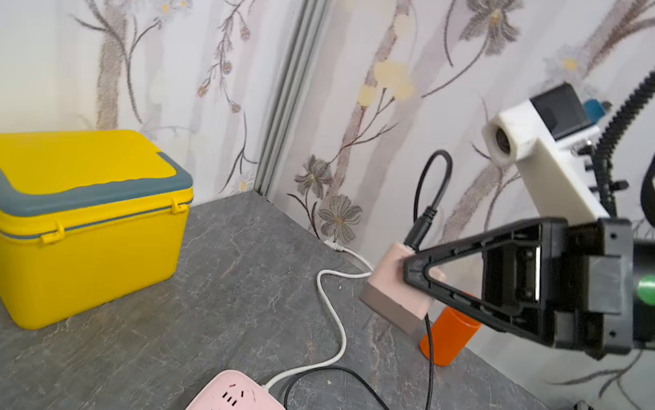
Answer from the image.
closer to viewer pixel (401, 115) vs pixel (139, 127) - pixel (139, 127)
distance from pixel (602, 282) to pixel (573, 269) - 14 mm
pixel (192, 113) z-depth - 639 mm
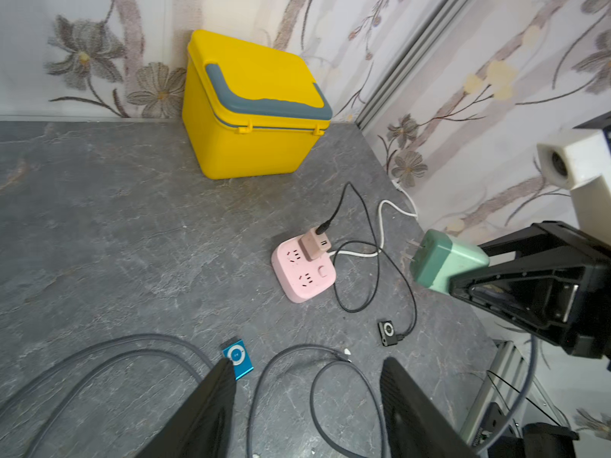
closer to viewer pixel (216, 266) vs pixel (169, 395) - pixel (169, 395)
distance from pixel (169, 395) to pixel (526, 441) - 540 mm
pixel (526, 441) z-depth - 412 mm
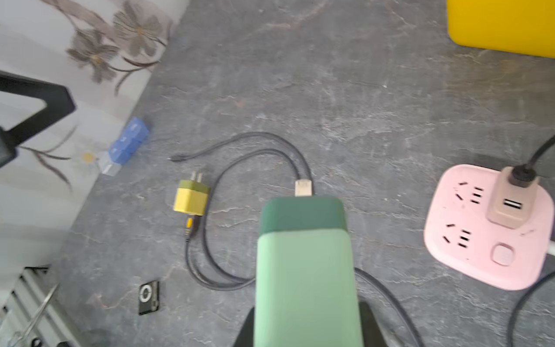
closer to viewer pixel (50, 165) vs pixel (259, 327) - pixel (259, 327)
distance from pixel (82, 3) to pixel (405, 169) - 665 mm
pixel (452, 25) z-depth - 326 mm
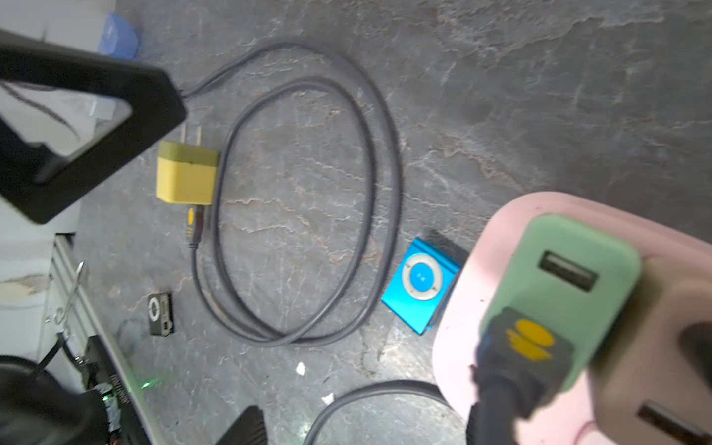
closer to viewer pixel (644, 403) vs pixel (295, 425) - pixel (644, 403)
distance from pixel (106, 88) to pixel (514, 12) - 166 mm
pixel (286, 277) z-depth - 244 mm
